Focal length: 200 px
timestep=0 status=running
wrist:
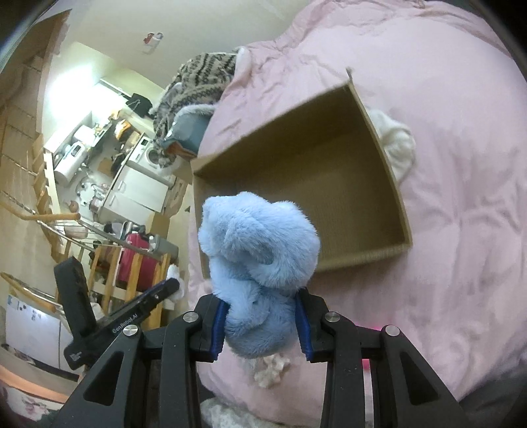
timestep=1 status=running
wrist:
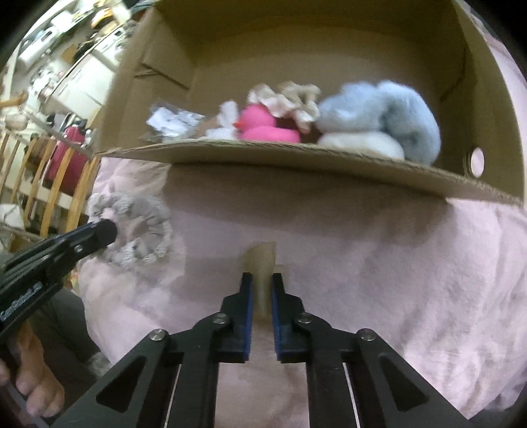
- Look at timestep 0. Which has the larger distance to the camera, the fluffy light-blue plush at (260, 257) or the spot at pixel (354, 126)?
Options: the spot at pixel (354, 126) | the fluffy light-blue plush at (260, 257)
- the spot at pixel (354, 126)
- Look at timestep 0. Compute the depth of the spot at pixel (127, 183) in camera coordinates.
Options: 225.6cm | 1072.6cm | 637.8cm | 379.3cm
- 225.6cm
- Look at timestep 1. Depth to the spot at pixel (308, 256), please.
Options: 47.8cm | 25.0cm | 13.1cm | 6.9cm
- 13.1cm
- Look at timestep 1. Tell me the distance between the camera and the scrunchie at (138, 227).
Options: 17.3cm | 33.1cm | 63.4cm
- 17.3cm
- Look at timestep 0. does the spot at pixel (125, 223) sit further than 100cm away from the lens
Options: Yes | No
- Yes
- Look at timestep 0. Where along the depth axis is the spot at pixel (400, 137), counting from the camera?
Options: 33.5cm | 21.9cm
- 21.9cm
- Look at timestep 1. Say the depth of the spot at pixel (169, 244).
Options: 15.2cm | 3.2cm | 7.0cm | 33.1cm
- 15.2cm
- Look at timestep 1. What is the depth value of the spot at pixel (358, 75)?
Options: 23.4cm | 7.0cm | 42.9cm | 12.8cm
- 12.8cm
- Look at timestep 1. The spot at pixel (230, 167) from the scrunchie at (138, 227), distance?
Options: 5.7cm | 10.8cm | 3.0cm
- 10.8cm
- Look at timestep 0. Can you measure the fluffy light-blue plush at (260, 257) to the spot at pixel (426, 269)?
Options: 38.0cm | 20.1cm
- 20.1cm
